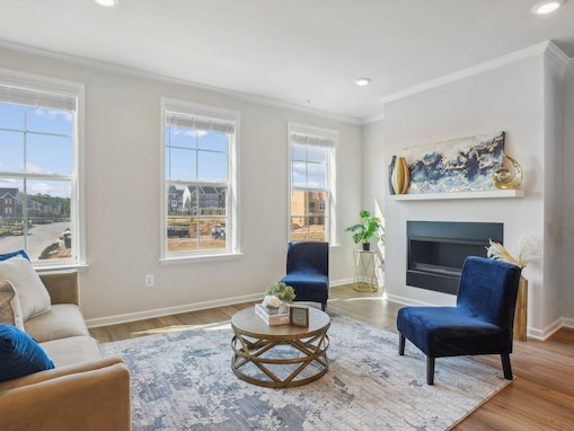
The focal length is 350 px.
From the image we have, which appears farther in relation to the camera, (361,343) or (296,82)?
(296,82)

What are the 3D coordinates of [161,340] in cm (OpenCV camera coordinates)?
(-114, 114, 316)

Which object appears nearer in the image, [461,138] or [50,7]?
[50,7]

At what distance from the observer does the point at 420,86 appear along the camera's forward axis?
4131 mm

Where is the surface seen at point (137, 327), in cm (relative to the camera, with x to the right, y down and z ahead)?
(-152, 114, 352)

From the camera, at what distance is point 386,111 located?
4593 millimetres

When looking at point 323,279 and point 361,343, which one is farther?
point 323,279

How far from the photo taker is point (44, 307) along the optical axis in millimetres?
2420

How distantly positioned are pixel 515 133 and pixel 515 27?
0.97 m

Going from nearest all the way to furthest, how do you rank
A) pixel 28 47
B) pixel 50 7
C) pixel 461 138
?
1. pixel 50 7
2. pixel 28 47
3. pixel 461 138

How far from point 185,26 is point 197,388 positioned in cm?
277

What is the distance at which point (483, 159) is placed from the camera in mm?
3553

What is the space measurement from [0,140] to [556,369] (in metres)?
5.07

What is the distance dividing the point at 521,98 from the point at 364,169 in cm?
257

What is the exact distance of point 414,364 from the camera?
2.65 m

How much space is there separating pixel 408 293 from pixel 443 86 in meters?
2.50

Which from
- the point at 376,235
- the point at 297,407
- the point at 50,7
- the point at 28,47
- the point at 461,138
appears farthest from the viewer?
the point at 376,235

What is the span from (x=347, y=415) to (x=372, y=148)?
14.1 ft

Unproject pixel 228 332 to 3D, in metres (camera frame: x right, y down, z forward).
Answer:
(-0.57, 1.14, 3.37)

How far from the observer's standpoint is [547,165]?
10.6 feet

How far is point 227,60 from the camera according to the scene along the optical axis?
11.4 feet

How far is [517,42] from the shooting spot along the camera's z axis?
310 cm

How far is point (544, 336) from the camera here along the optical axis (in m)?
3.23
